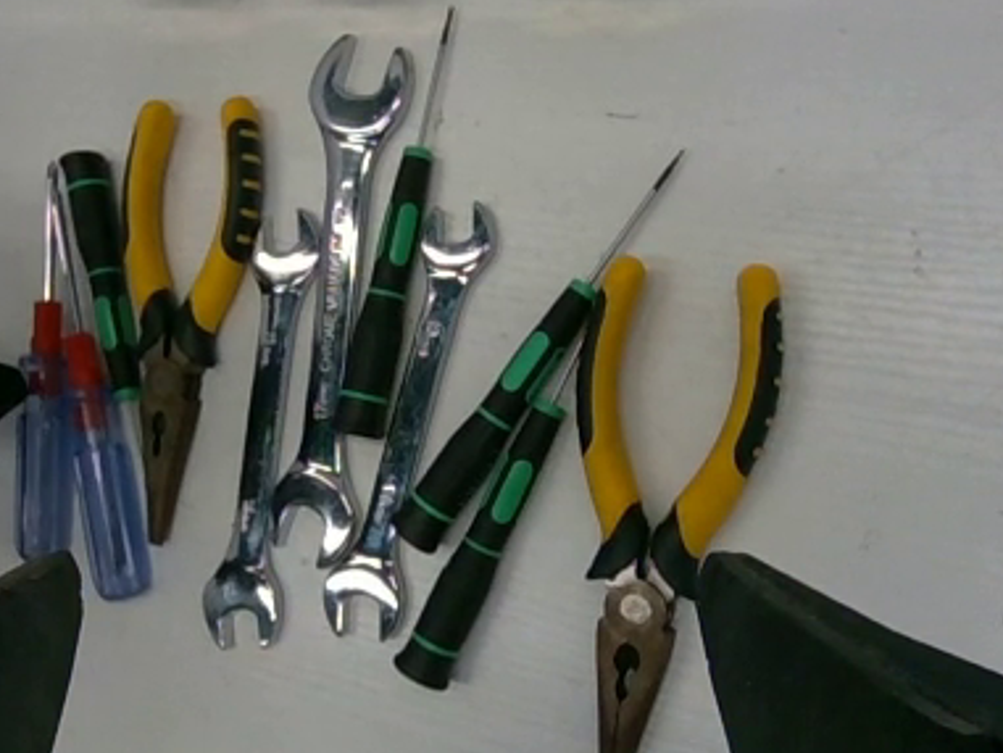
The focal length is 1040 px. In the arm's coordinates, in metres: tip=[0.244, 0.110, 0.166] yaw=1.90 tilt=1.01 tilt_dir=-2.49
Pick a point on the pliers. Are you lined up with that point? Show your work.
Pliers: pixel (651, 567)
Spot straight below the gripper: (656, 540)
Gap right in the image ≈ -0.003 m
Gap up in the image ≈ -0.008 m
Image right, in the arm's axes = (cos(yaw), sin(yaw)) = (cos(1.90), sin(1.90)) = (-0.323, 0.946)
Image up, in the arm's axes = (-sin(yaw), cos(yaw)) = (-0.946, -0.323)
Move = gap right × image right + gap up × image up = -0.003 × (-0.323, 0.946) + (-0.008) × (-0.946, -0.323) = (0.009, 0.000) m
Target = tip + move = (0.244, 0.110) + (0.009, 0.000) = (0.253, 0.110) m
Length of the move = √(0.009² + 0.000²) = 0.009 m
Lined up (within 0.02 m)? 0.009 < 0.02, so yes
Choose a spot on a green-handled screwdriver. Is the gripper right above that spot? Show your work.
Green-handled screwdriver: pixel (475, 448)
Spot straight below the gripper: (656, 540)
Gap right in the image ≈ -0.056 m
Gap up in the image ≈ 0.029 m
Image right, in the arm's axes = (cos(yaw), sin(yaw)) = (cos(1.90), sin(1.90)) = (-0.323, 0.946)
Image up, in the arm's axes = (-sin(yaw), cos(yaw)) = (-0.946, -0.323)
Move = gap right × image right + gap up × image up = -0.056 × (-0.323, 0.946) + 0.029 × (-0.946, -0.323) = (-0.009, -0.062) m
Target = tip + move = (0.244, 0.110) + (-0.009, -0.062) = (0.235, 0.048) m
Length of the move = √((-0.009)² + (-0.062)²) = 0.063 m
Lined up (within 0.02 m)? 0.063 ≥ 0.02, so no
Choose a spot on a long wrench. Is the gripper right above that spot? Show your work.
Long wrench: pixel (359, 122)
Spot straight below the gripper: (656, 540)
Gap right in the image ≈ -0.098 m
Gap up in the image ≈ 0.143 m
Image right, in the arm's axes = (cos(yaw), sin(yaw)) = (cos(1.90), sin(1.90)) = (-0.323, 0.946)
Image up, in the arm's axes = (-sin(yaw), cos(yaw)) = (-0.946, -0.323)
Move = gap right × image right + gap up × image up = -0.098 × (-0.323, 0.946) + 0.143 × (-0.946, -0.323) = (-0.104, -0.139) m
Target = tip + move = (0.244, 0.110) + (-0.104, -0.139) = (0.140, -0.029) m
Length of the move = √((-0.104)² + (-0.139)²) = 0.174 m
Lined up (within 0.02 m)? 0.174 ≥ 0.02, so no
